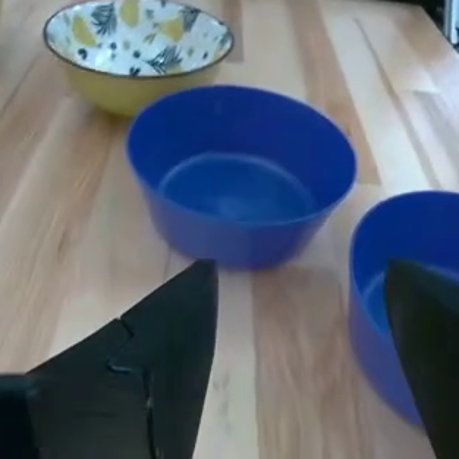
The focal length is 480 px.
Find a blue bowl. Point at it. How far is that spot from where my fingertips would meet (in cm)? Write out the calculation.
Where the fingertips would meet: pixel (307, 283), depth ≈ 11.0 cm
Blue bowl: pixel (241, 159), depth ≈ 31.1 cm
Forward = object depth - fingertip depth = 31.1 - 11.0 = 20.1 cm
Right of the fingertips ≈ -2.4 cm
Down from the fingertips ≈ -4.6 cm
Total distance = sqrt(forward^2 + right^2 + down^2) = sqrt(20.1^2 + (-2.4)^2 + (-4.6)^2) = 20.8 cm
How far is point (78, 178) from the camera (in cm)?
28.6
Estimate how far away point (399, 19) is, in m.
0.57
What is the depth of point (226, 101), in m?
0.29
